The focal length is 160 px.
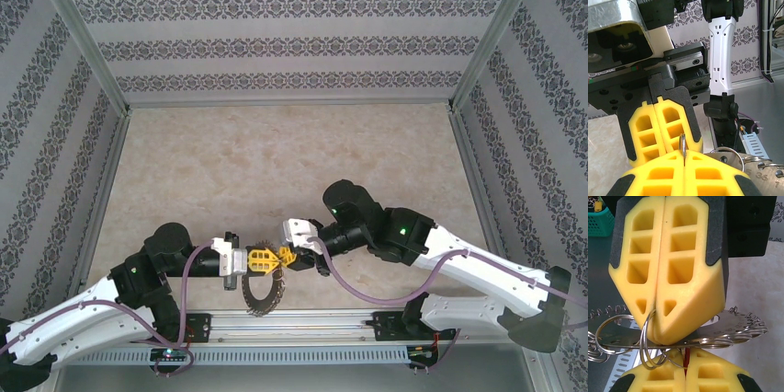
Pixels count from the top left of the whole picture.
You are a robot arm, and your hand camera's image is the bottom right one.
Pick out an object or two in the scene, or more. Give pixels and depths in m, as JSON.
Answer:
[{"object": "red key", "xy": [686, 356], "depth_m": 0.079}]

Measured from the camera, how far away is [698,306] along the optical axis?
2.46 inches

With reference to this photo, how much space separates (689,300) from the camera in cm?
5.8

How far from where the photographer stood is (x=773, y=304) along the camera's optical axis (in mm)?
430

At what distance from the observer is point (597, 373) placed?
1.080 ft

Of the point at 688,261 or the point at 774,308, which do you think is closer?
the point at 688,261

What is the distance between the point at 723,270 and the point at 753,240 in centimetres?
5.9

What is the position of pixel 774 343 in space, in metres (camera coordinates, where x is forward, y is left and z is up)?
(0.369, -0.206, -0.114)

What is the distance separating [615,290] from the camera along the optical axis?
451mm

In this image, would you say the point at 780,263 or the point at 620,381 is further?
the point at 780,263

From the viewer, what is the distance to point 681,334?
68 mm

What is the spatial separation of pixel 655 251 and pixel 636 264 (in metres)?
0.011

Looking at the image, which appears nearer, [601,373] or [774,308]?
[601,373]

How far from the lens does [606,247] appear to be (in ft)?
1.826

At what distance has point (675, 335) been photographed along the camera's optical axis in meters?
0.065

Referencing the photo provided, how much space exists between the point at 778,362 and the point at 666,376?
362 mm

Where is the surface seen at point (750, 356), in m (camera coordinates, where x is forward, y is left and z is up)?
(0.352, -0.143, -0.138)

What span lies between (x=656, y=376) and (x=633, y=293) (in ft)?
0.128
